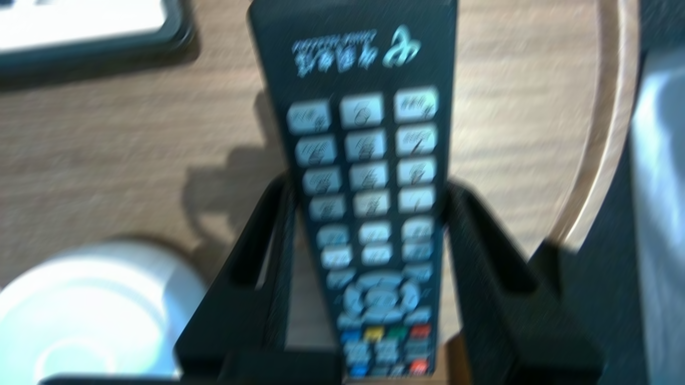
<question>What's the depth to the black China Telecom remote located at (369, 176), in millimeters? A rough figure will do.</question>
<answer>116 mm</answer>
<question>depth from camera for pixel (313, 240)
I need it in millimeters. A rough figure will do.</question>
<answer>129 mm</answer>
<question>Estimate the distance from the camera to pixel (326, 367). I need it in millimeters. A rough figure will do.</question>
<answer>63 mm</answer>
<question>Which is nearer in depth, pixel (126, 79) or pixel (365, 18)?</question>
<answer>pixel (365, 18)</answer>
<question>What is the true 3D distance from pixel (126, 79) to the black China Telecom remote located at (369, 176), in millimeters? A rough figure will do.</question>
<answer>136 mm</answer>
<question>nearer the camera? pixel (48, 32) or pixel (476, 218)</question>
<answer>pixel (476, 218)</answer>
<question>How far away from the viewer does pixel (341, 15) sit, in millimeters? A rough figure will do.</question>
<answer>92 mm</answer>
